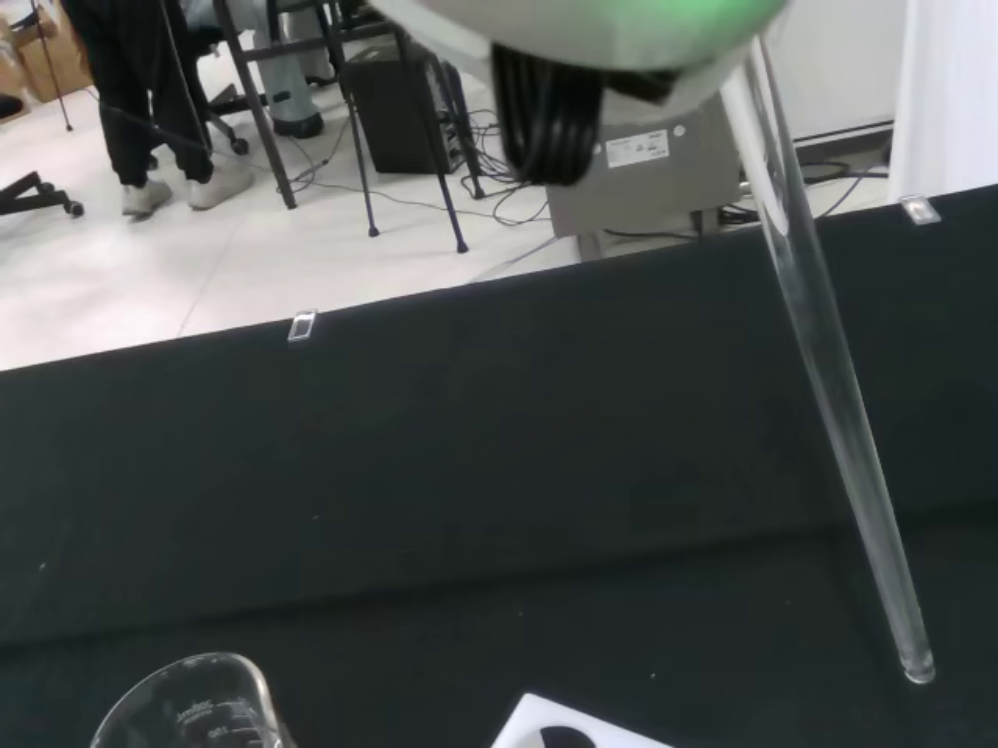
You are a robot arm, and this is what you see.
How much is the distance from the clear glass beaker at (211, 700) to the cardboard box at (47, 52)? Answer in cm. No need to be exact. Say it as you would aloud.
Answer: Five hundred nineteen centimetres.
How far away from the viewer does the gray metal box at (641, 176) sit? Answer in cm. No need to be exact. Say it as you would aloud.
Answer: Two hundred nineteen centimetres.
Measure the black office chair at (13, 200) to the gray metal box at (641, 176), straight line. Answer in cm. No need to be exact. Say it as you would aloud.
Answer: Two hundred fifty-three centimetres.
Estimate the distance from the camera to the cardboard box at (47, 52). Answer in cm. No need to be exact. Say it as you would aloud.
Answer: Four hundred seventy-eight centimetres.
